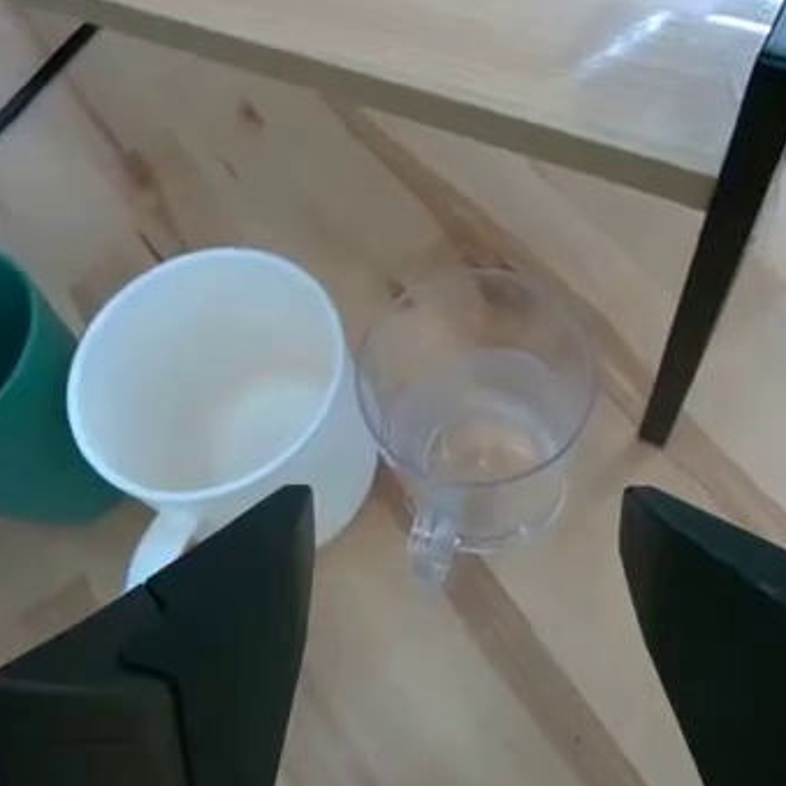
- lateral gap from the fingertips to the white mug @ 216,416: 9.2 centimetres to the left
- the white mug @ 216,416 approach depth from the jaw tips: 18.6 centimetres
